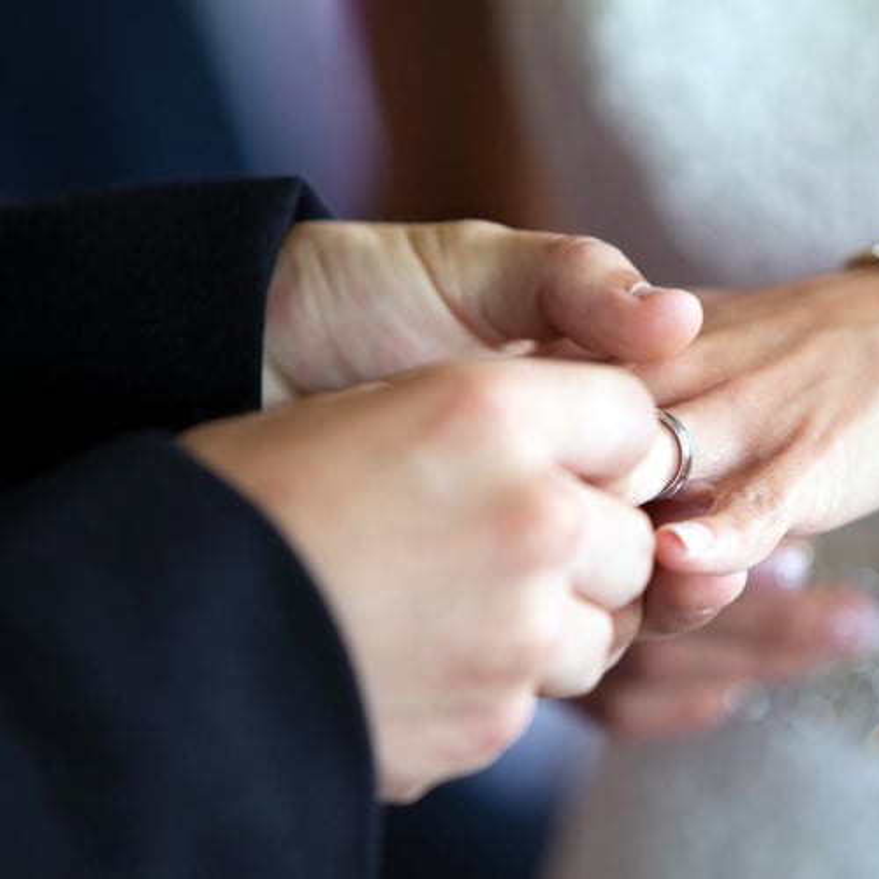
length estimate for the wedding ring (inches)	0.7
